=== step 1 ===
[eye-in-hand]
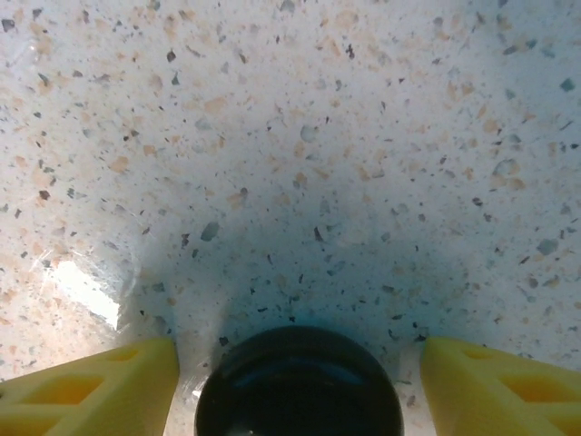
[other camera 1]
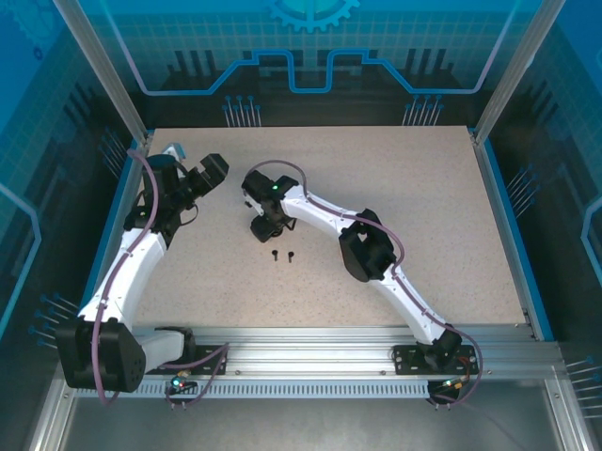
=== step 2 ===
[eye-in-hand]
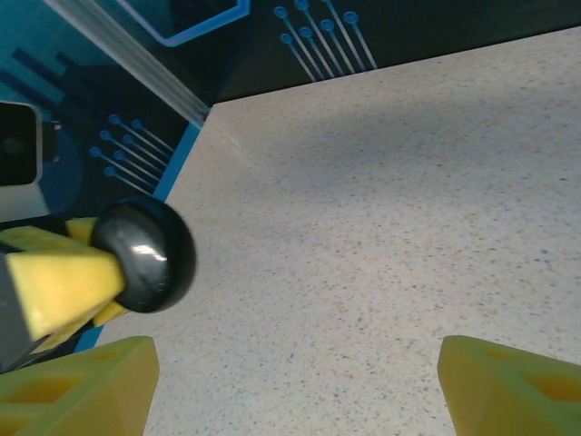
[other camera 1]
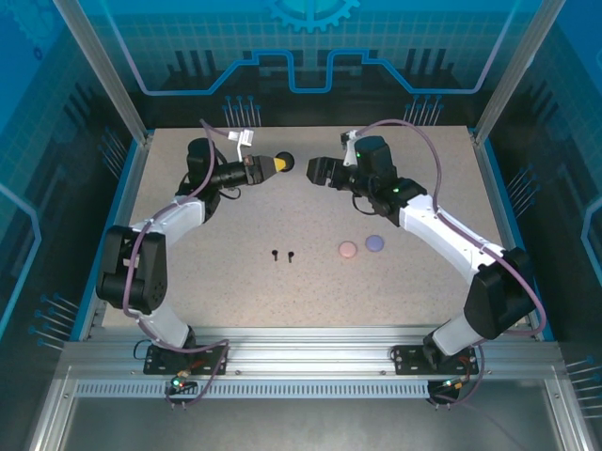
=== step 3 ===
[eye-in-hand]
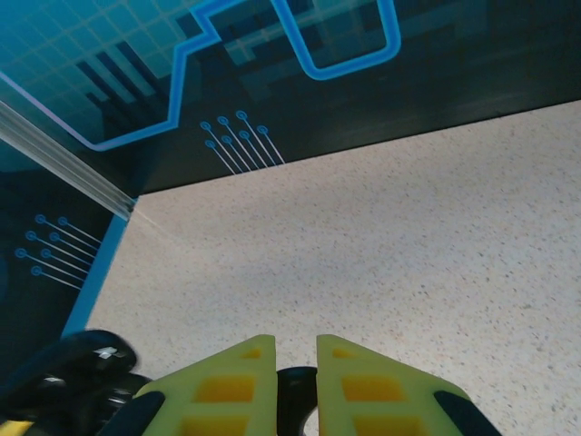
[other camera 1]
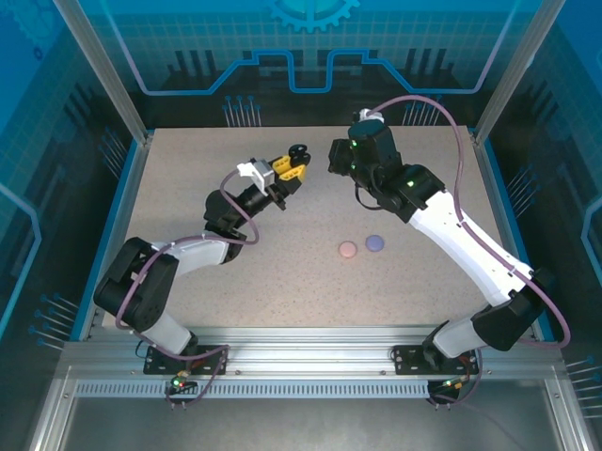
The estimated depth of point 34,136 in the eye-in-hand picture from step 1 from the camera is 8 centimeters.
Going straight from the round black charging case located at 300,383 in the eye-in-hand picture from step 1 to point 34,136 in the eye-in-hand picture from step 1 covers 8 centimeters.
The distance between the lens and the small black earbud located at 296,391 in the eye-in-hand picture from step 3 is 9 centimeters.
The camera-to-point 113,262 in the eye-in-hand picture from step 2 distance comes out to 14 centimeters.
